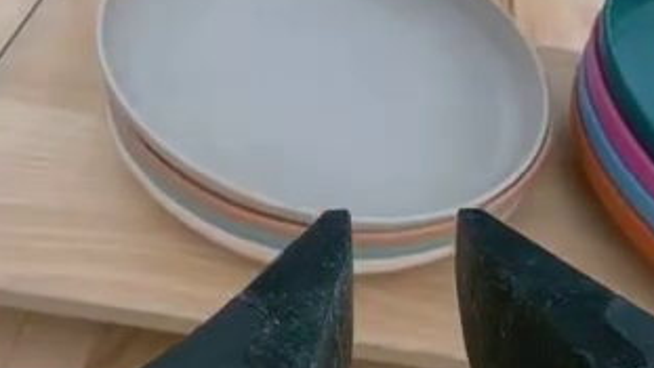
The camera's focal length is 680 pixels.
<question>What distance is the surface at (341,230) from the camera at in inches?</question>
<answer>It's about 3.8 inches away.</answer>
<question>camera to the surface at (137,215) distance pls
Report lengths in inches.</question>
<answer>That's 10.4 inches.</answer>
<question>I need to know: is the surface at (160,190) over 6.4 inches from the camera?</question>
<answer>Yes</answer>
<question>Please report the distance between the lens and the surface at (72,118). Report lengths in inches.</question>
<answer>Maybe 11.5 inches.</answer>
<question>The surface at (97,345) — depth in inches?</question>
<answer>10.9 inches from the camera.</answer>
